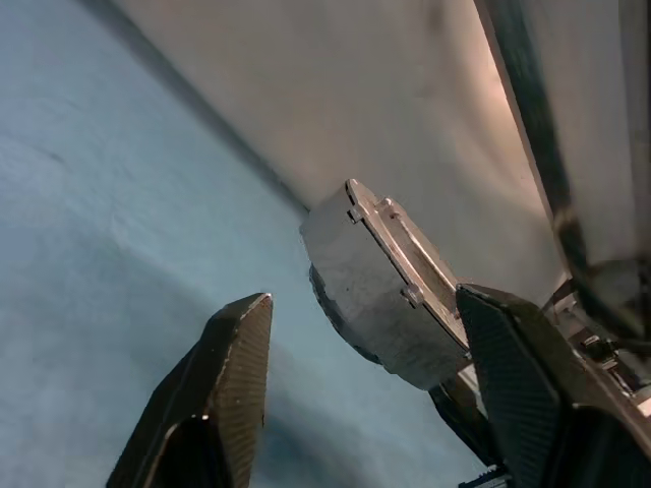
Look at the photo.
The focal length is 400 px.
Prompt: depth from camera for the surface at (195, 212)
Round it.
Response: I'd estimate 29 cm.

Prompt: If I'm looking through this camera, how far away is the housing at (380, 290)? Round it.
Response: 12 cm or so.

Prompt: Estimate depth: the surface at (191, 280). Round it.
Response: The camera is 23 cm from the surface at (191, 280).

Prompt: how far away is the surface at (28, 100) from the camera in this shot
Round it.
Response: It's roughly 21 cm from the lens.

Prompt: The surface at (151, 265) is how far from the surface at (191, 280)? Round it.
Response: Straight line: 3 cm.

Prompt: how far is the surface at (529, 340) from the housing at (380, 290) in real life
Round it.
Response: It comes to 5 cm.

